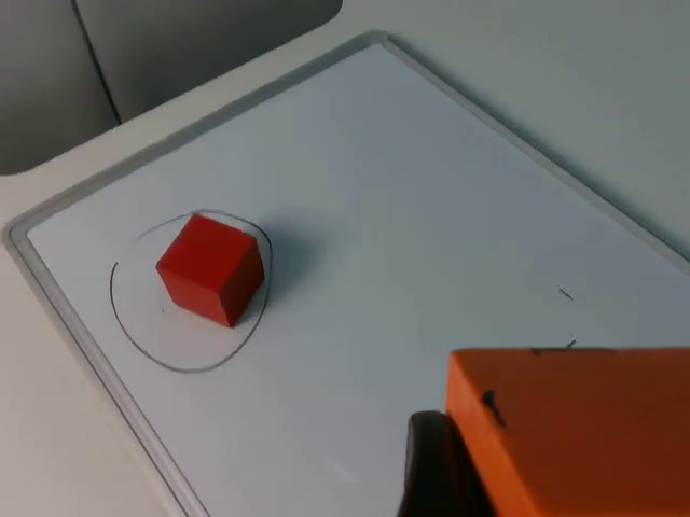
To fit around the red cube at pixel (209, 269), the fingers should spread 68 mm.
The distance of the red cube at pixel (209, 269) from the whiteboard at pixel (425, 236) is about 170 mm.
